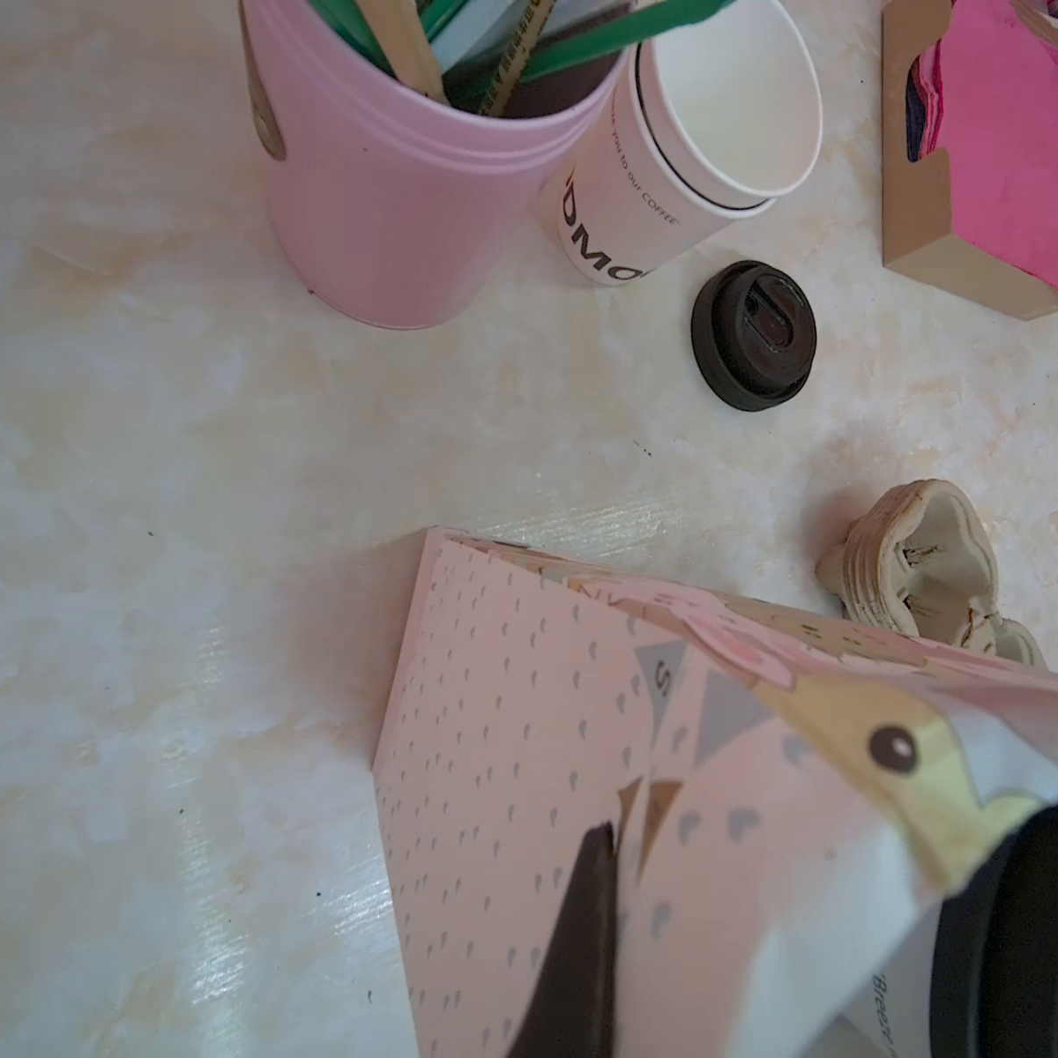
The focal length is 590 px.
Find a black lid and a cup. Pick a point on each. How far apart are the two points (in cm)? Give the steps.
Black lid: pixel (752, 317), depth ≈ 36.7 cm
Cup: pixel (406, 182), depth ≈ 18.0 cm
Gap across the image ≈ 15.1 cm
Depth gap = 36.7 − 18.0 = 18.7 cm
Straight-line distance = √(gap across the image² + depth gap²) = √(15.1² + 18.7²) = 24.0 cm
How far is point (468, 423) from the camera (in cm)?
31.0
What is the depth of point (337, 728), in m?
0.273
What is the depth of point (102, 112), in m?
0.246
